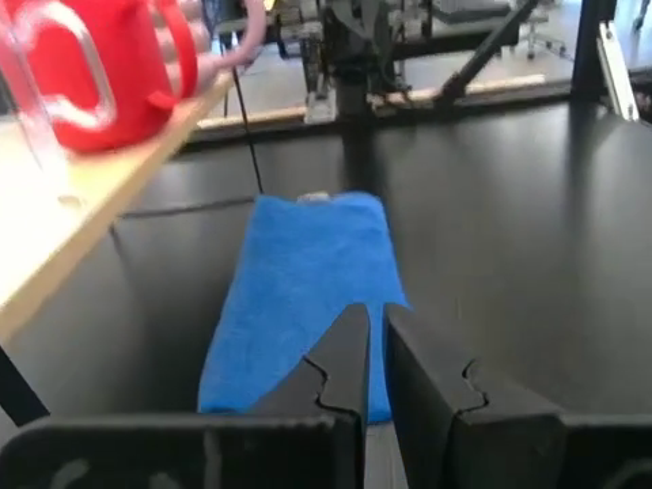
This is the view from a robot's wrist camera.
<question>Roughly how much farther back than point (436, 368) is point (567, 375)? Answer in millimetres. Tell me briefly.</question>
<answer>185 millimetres farther.</answer>
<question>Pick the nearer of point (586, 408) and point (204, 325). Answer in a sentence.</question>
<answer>Point (586, 408) is nearer the lens.</answer>
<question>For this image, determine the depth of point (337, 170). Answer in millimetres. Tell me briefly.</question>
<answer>About 567 millimetres.</answer>
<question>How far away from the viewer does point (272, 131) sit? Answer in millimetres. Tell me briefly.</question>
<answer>Maybe 736 millimetres.</answer>
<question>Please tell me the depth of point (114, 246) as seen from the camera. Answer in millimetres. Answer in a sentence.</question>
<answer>I'd estimate 486 millimetres.</answer>
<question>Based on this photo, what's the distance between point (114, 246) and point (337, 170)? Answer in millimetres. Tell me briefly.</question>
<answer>About 277 millimetres apart.</answer>
